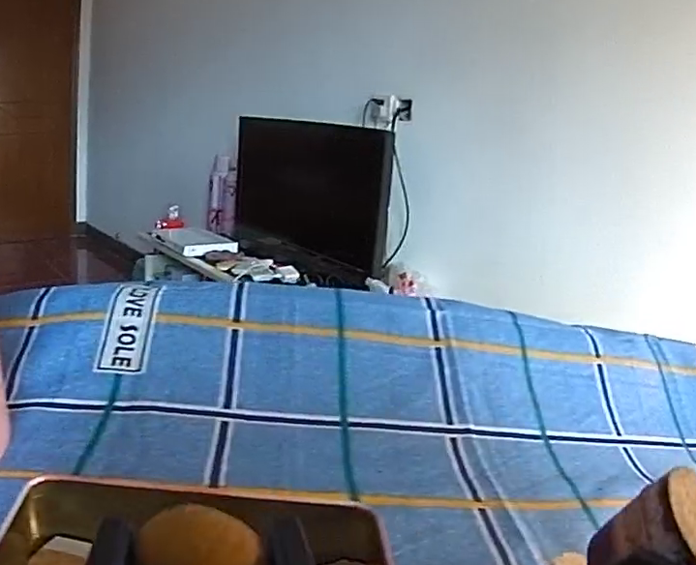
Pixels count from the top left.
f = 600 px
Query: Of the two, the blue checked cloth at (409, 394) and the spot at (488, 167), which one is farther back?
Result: The spot at (488, 167), it's more distant.
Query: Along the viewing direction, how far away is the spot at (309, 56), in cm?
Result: 212.2 cm, roughly.
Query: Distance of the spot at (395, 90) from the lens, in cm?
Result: Looks like 183.0 cm.
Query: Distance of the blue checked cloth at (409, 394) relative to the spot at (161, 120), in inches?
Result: I'd say 119.3 in.
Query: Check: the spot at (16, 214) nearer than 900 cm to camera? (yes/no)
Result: yes
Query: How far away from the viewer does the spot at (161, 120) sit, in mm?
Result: That's 3085 mm.
